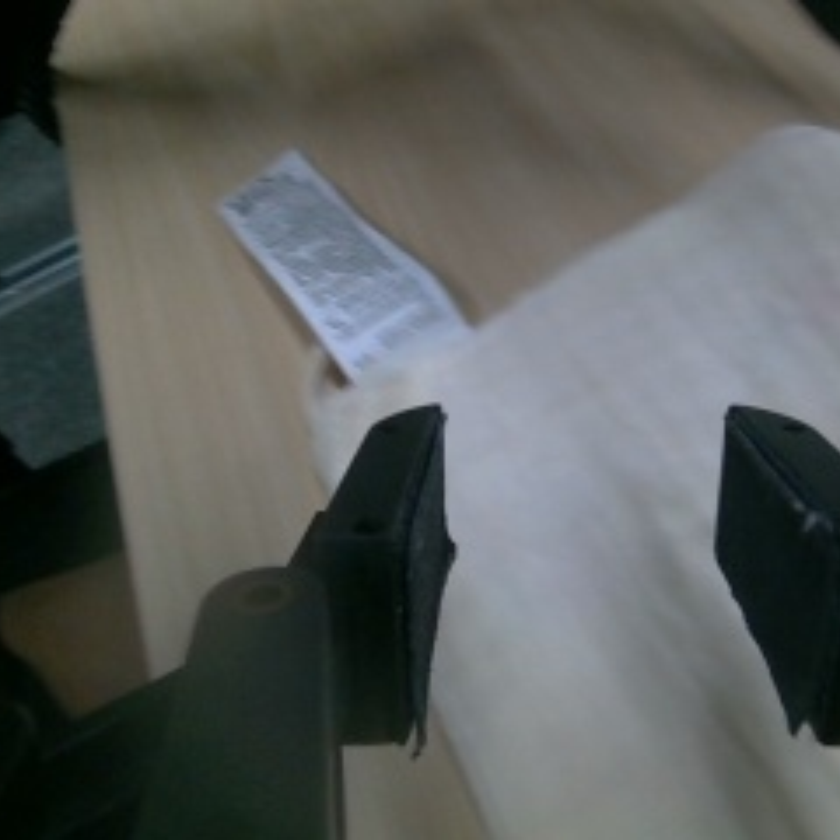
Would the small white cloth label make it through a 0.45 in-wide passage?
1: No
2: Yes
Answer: 1
